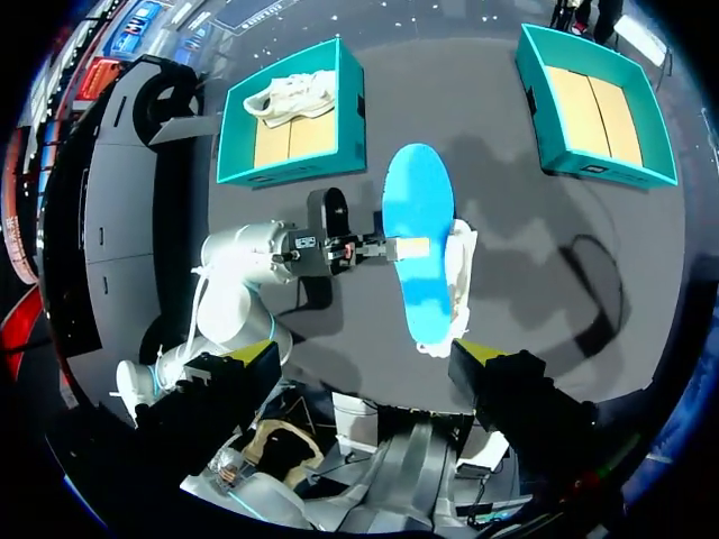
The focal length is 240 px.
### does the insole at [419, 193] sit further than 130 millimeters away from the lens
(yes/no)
yes

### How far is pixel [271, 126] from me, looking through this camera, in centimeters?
I'd estimate 57.6 centimeters.

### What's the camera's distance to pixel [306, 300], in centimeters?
It's about 62.4 centimeters away.

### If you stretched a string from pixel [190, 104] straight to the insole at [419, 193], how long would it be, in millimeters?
approx 3069 millimeters

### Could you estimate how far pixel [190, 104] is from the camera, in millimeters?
Pixel [190, 104] sits about 1759 millimeters away.

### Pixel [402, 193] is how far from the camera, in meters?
Maybe 0.280 meters.

